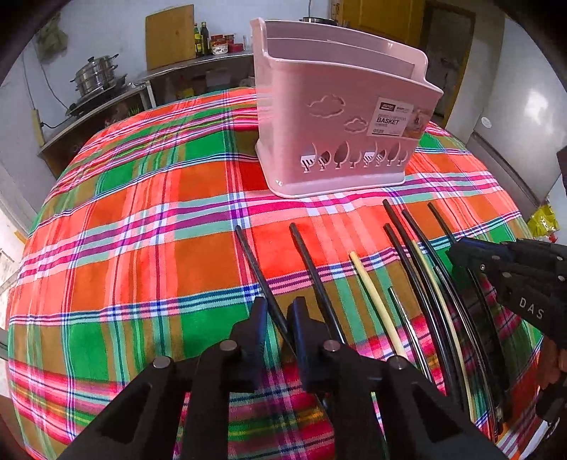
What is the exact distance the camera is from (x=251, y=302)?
127mm

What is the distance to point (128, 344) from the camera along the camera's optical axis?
0.106 metres

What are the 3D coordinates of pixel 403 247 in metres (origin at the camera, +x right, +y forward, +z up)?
(0.095, 0.151, 0.000)

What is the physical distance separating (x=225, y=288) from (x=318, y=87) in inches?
5.35

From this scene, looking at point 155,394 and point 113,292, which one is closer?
point 155,394

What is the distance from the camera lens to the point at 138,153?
0.213 m

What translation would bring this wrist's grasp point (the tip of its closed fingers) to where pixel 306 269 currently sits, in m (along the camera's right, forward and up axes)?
(0.017, 0.009, 0.021)

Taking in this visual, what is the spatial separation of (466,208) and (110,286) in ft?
1.150

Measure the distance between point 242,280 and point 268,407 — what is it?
79mm

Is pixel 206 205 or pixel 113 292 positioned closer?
pixel 113 292

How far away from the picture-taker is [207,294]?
0.421 ft

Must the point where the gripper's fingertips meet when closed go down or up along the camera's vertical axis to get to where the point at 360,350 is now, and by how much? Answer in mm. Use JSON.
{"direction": "down", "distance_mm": 25}

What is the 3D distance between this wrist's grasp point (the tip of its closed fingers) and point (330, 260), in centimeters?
4.4

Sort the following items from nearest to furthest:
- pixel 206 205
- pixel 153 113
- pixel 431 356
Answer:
pixel 431 356 → pixel 206 205 → pixel 153 113

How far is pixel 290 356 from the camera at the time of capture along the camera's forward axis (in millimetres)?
111

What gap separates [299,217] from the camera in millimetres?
162

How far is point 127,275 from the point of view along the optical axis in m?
0.130

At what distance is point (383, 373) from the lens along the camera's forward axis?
0.063m

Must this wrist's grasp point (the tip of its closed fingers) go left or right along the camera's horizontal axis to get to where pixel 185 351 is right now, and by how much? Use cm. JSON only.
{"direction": "left", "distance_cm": 5.6}

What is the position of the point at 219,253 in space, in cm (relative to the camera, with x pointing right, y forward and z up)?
(-4.1, 14.4, -0.4)

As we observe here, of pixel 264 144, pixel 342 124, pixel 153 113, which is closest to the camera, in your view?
pixel 342 124

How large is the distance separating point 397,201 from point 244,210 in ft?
0.450

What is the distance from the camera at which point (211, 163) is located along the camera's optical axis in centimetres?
19.2

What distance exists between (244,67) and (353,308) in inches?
62.48

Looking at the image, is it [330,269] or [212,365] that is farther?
[330,269]

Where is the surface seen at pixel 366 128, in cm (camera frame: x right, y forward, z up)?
(6.4, 13.6, 8.9)
